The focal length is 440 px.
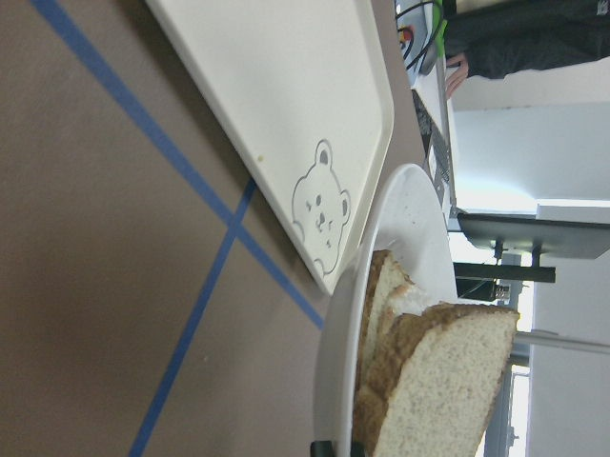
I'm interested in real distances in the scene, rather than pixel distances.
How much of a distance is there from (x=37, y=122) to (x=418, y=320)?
171 millimetres

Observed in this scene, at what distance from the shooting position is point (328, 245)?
42.8cm

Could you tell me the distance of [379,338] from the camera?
0.561ft

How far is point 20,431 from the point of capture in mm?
177

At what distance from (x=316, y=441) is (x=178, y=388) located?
12.9 cm

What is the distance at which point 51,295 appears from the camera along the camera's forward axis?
0.610 feet

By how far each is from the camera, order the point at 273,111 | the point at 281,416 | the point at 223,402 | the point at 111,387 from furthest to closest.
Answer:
1. the point at 281,416
2. the point at 273,111
3. the point at 223,402
4. the point at 111,387

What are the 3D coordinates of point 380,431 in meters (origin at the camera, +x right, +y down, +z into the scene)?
(0.026, 0.070, 0.153)

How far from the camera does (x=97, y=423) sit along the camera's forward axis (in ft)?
0.682

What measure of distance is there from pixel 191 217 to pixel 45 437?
0.127 metres

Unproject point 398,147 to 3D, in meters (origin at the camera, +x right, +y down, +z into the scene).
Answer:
(0.133, -0.118, 0.626)

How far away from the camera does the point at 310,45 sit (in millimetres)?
373

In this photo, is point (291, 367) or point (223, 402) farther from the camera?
point (291, 367)

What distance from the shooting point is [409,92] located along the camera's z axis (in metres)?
0.658

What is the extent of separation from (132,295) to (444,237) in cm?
20.1

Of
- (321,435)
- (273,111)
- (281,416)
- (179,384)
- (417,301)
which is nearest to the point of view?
(321,435)

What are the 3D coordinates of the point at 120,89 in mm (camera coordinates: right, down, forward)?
(-88, -67, 212)

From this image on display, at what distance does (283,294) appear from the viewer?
36.0cm

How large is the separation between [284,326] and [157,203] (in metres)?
0.171

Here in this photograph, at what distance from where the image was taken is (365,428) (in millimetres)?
155

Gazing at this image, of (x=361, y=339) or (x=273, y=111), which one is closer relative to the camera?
(x=361, y=339)

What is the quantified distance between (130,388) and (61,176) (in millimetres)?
110

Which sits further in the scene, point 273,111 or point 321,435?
point 273,111
